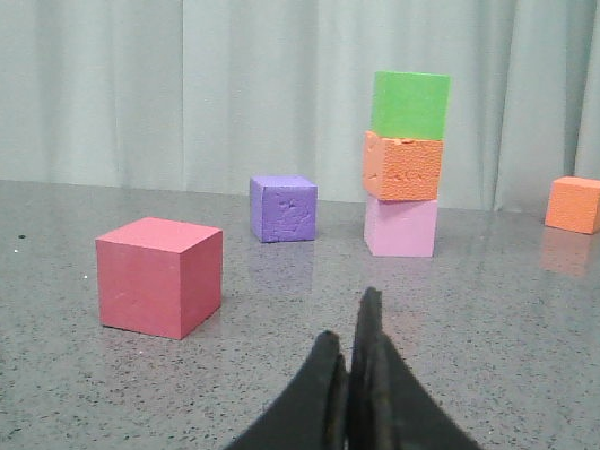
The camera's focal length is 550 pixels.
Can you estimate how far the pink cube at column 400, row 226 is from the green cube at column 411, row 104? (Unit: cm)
About 11.8 cm apart.
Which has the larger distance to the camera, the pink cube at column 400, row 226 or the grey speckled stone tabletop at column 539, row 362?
The pink cube sits farther back.
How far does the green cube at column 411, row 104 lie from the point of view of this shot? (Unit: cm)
The green cube at column 411, row 104 sits about 51.8 cm away.
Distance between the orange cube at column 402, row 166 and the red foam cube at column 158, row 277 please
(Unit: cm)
Straight line: 26.1 cm.
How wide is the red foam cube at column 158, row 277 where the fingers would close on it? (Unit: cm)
It measures about 8.1 cm.
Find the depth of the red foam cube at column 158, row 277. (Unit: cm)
Its depth is about 35.3 cm.
